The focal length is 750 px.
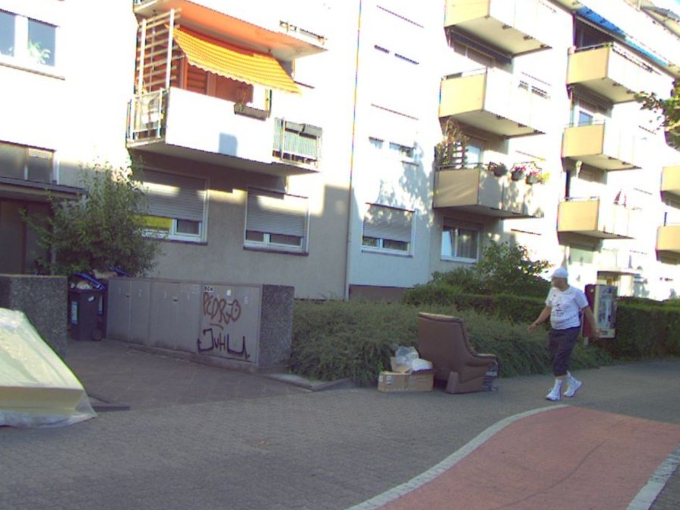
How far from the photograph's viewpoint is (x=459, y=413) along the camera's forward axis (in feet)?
27.5

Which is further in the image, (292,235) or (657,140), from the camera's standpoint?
(657,140)

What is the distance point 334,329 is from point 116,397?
14.0ft

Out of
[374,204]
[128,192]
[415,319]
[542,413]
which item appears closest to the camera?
[542,413]

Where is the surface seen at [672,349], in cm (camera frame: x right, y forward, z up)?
(754, 1885, -214)

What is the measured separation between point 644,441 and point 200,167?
11831mm

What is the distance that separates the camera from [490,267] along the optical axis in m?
20.6

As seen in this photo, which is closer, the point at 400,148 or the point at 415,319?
the point at 415,319

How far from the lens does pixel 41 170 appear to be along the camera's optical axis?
13.8m

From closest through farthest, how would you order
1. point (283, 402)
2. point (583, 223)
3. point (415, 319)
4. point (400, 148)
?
point (283, 402) < point (415, 319) < point (400, 148) < point (583, 223)

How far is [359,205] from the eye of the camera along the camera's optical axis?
70.8 feet

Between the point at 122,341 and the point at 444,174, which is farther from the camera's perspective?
the point at 444,174

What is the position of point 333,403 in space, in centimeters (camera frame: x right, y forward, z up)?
(-8, 834, -158)

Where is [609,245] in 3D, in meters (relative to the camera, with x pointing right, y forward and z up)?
(11.16, 34.31, 0.34)

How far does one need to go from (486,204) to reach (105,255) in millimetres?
15288

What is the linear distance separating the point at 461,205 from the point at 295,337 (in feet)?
51.0

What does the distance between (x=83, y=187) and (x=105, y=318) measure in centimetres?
270

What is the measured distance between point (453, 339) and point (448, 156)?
48.3 ft

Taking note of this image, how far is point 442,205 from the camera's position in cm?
2468

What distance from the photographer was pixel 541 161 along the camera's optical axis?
29.7m

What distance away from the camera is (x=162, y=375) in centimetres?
920

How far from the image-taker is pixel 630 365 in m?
15.4

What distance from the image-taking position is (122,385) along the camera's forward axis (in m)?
8.10
